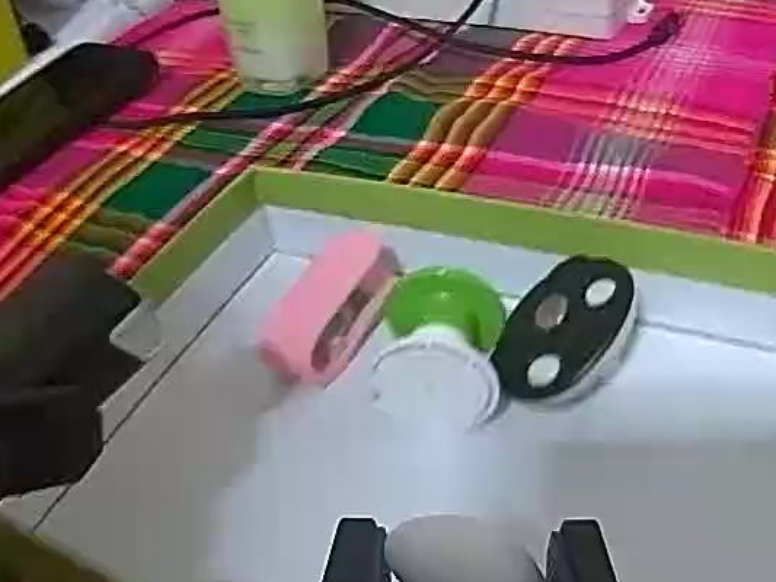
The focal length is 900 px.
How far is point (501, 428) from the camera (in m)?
0.236
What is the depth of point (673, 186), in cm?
30.8
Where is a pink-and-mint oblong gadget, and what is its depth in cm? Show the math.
Location: (322, 322)
Opposite edges: (281, 371), (385, 245)
Apparent size = √((385 − 281)² + (371 − 245)²) = 163 px
Real size ≈ 4.8 cm
Depth = focal length × real size / apparent size = 900 × 4.8 / 163 = 26.5 cm
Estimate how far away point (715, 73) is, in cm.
38.1
